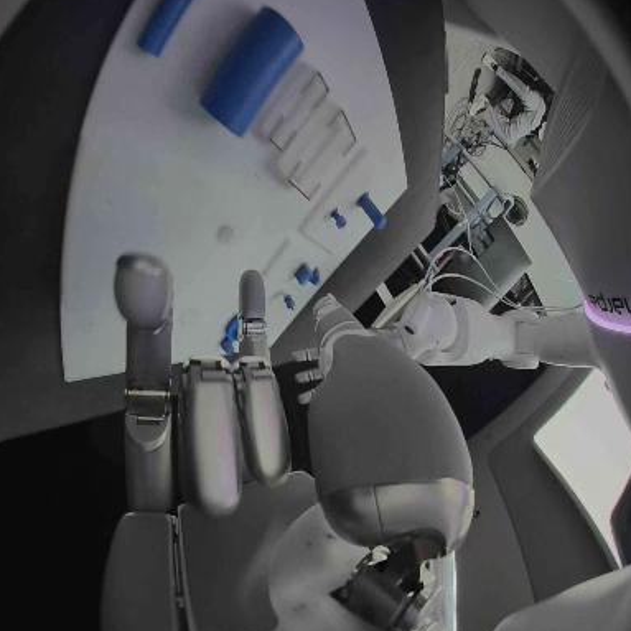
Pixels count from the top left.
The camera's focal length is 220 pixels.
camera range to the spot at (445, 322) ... 15 in
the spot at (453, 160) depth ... 47 in
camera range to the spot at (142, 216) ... 5 in
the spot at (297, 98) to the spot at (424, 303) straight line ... 13 in
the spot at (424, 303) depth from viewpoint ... 15 in
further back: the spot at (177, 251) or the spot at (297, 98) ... The spot at (177, 251)
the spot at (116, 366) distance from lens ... 8 in
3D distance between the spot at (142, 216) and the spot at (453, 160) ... 66 in
